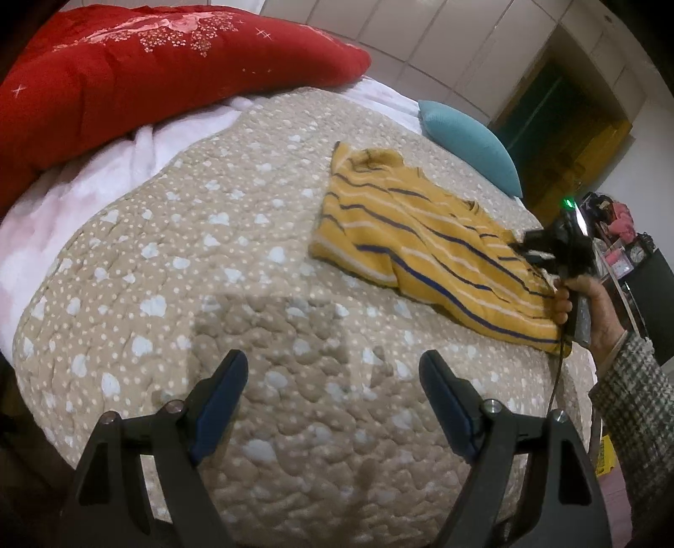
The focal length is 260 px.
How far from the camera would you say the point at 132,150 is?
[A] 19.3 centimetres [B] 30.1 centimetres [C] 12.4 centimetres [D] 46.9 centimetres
[A]
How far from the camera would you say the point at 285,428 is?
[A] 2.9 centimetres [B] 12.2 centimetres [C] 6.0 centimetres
[B]
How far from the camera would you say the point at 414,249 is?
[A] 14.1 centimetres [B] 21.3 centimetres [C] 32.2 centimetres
[B]
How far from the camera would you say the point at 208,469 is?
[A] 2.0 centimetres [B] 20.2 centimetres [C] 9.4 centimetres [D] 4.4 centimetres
[C]
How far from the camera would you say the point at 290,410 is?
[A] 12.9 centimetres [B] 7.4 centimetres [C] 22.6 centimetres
[A]
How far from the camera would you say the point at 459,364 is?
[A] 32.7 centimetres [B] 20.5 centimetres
[B]
